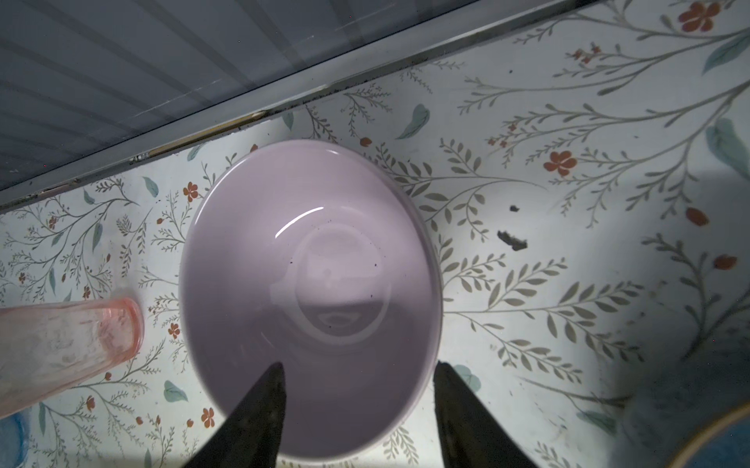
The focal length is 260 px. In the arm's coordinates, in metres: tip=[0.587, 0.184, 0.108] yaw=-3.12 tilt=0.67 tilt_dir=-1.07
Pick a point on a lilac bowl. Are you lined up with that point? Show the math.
Lilac bowl: pixel (309, 250)
Spot straight below the gripper: (402, 323)
Error right in the picture ≈ -0.074 m
Error up in the picture ≈ 0.047 m
Picture right, in the arm's axes = (cos(yaw), sin(yaw)) = (cos(-3.12), sin(-3.12)) = (-1.000, -0.022)
Picture up, in the arm's axes = (-sin(yaw), cos(yaw)) = (0.022, -1.000)
Move = error right * picture right + error up * picture up = -0.074 * (-1.000, -0.022) + 0.047 * (0.022, -1.000) = (0.075, -0.045) m
Goal = tip + move = (0.587, 0.184) + (0.075, -0.045) = (0.662, 0.139) m
Length of the move = sqrt(0.075^2 + (-0.045)^2) = 0.087 m
Lined up (within 0.02 m)? 0.087 >= 0.02, so no
